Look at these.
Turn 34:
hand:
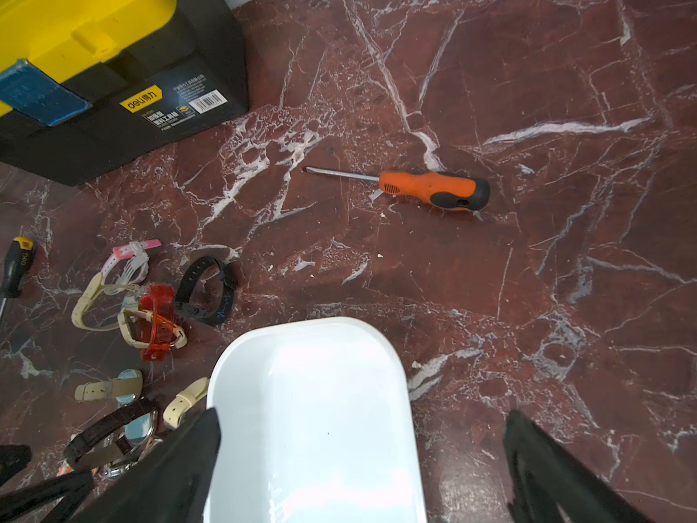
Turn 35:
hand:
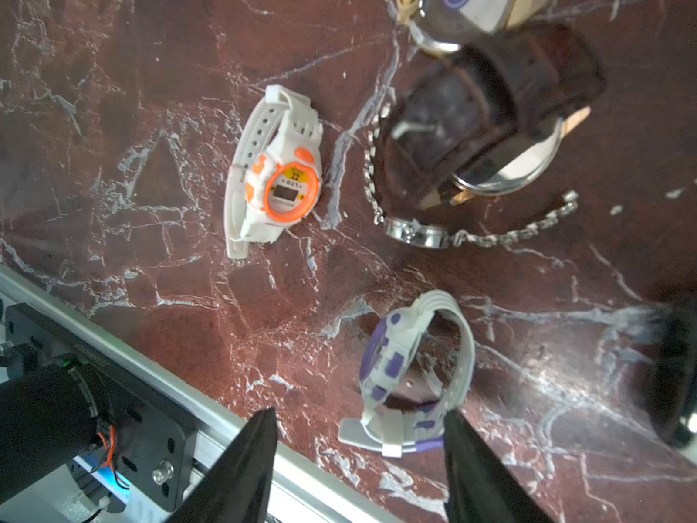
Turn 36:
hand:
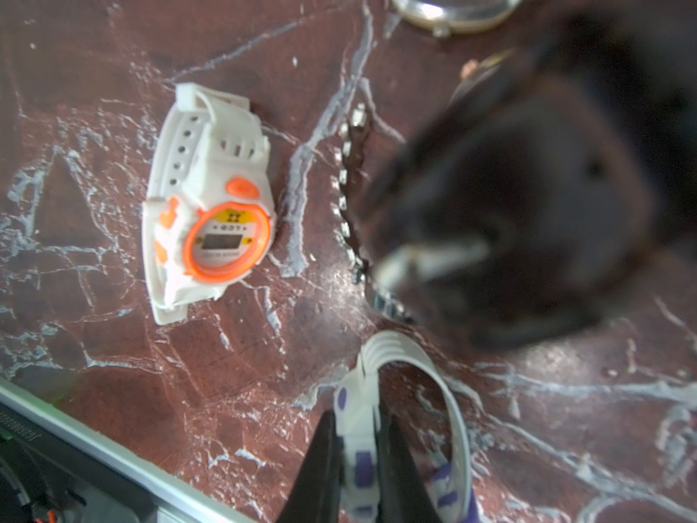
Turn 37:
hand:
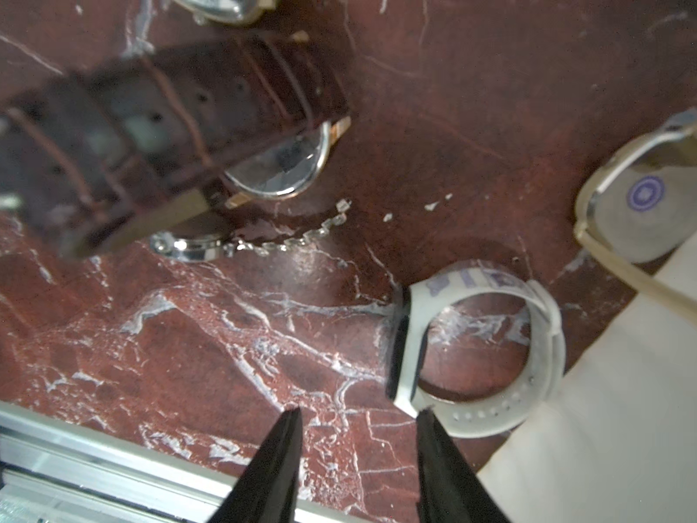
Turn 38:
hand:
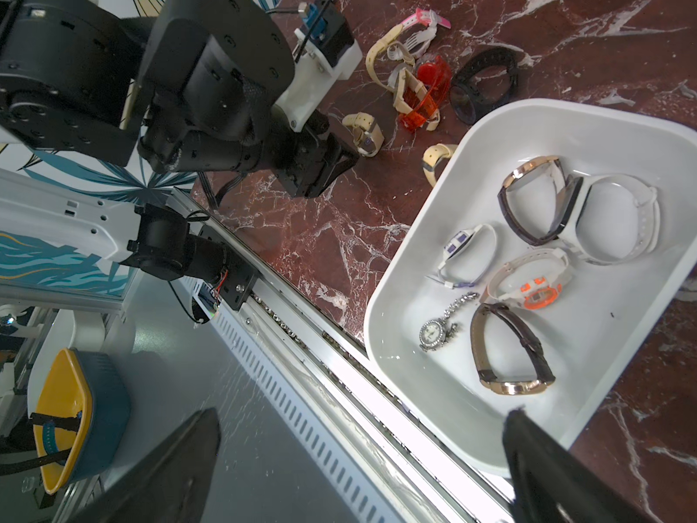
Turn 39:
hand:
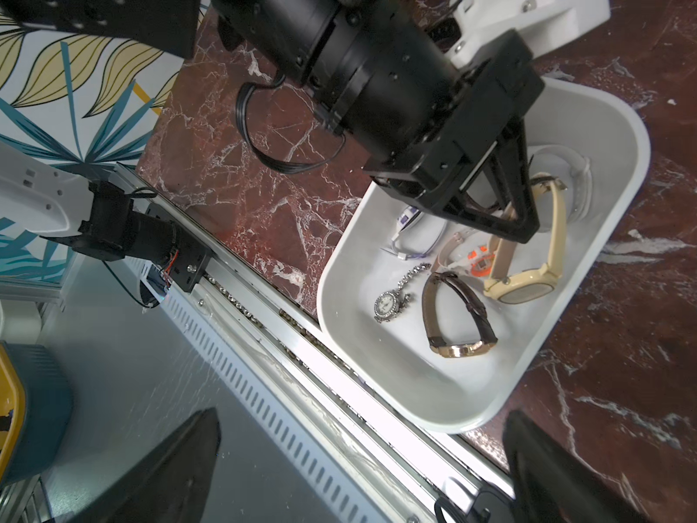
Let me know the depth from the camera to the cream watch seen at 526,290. The depth is 189 mm.
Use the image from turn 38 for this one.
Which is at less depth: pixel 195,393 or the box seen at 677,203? Going with the box seen at 677,203.
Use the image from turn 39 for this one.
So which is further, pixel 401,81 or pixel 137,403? Probably pixel 137,403.
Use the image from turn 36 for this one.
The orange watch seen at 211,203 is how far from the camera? I'd estimate 75 mm.
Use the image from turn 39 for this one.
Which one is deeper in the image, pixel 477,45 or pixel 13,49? It's pixel 13,49.
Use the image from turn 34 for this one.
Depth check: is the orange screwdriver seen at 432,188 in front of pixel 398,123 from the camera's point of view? yes
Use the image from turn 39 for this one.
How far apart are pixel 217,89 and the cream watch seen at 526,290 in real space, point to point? My estimate is 561 mm.
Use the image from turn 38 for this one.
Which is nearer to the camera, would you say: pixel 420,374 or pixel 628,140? The closer one is pixel 628,140.
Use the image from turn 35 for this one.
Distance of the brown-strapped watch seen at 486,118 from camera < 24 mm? no
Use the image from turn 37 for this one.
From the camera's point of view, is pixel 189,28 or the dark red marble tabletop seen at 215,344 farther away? It's the dark red marble tabletop seen at 215,344.
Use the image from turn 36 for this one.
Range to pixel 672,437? It's 79 mm away.
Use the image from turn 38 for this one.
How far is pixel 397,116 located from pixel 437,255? Roughly 194 mm in a straight line.
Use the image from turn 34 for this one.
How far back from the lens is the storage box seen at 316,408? It's about 275 mm away.
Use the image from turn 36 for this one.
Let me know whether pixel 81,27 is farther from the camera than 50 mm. yes
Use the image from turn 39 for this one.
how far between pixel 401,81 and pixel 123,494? roughly 154 mm
